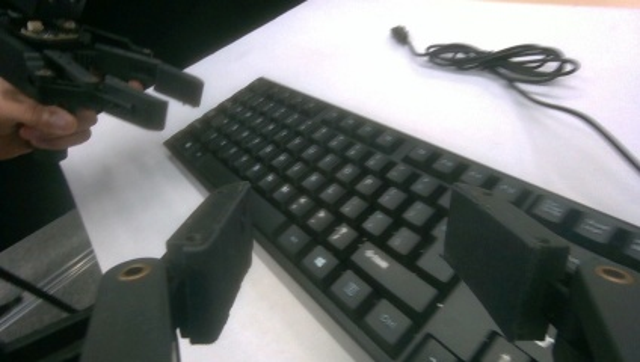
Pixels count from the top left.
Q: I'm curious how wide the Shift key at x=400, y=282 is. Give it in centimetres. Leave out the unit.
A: 1.5
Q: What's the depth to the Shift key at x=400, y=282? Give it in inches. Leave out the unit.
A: 6.3
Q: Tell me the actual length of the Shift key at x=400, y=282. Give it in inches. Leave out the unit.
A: 1.7
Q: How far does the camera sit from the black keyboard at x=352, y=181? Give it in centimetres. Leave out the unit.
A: 21.5
